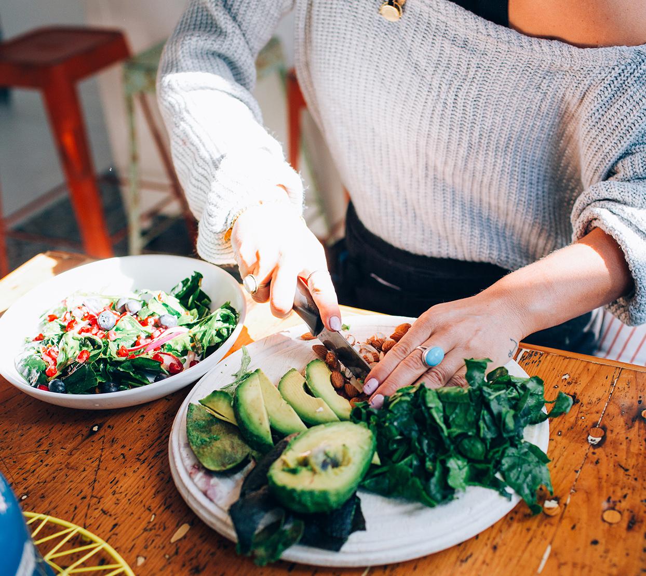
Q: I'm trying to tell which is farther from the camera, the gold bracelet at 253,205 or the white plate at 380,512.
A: gold bracelet
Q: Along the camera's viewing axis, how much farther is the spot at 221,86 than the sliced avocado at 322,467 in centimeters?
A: 31.5
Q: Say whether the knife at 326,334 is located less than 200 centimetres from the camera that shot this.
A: yes
